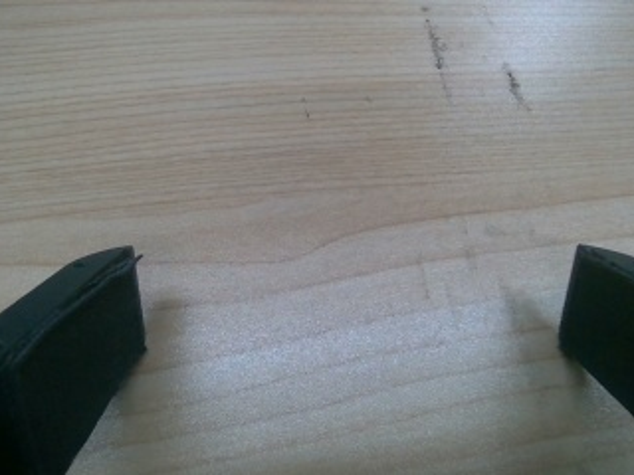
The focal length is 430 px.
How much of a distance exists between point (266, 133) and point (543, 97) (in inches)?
3.31

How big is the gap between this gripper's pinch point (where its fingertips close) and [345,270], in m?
0.009

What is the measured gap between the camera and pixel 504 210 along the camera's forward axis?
113mm

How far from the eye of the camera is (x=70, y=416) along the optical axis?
6.4cm

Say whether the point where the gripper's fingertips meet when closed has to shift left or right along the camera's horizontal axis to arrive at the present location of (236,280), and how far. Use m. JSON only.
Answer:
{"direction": "left", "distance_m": 0.026}

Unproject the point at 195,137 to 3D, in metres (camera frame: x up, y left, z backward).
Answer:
(0.029, 0.035, -0.122)

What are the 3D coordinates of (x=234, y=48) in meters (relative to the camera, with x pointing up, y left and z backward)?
(0.061, 0.027, -0.138)

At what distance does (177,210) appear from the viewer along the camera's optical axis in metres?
0.112

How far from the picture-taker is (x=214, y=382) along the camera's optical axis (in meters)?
0.093

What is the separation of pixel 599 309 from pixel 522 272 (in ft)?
0.098

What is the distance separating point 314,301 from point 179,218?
4.1 centimetres

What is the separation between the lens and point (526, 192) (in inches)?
4.55

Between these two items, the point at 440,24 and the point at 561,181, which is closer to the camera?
the point at 561,181

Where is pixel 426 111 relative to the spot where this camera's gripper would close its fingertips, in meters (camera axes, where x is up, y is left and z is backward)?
(0.045, -0.026, -0.014)

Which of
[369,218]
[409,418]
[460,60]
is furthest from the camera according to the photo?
[460,60]

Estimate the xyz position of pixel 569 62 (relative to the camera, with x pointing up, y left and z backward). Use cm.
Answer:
(5.6, -8.0, -13.8)

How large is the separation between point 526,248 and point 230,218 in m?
0.075

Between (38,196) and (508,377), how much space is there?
0.125 m

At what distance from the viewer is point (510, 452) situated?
88 mm

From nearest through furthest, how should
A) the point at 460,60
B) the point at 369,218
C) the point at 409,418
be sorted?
the point at 409,418 → the point at 369,218 → the point at 460,60

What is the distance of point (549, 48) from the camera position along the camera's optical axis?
14.0 cm

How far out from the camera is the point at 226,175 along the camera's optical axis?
0.117 m

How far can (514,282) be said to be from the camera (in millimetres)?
104

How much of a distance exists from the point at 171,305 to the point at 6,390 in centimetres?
4.8

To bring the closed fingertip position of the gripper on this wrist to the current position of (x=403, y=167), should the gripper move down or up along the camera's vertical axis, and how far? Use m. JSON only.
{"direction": "up", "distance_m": 0.027}

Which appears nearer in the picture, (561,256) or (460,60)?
(561,256)

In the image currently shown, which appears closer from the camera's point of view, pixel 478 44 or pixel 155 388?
pixel 155 388
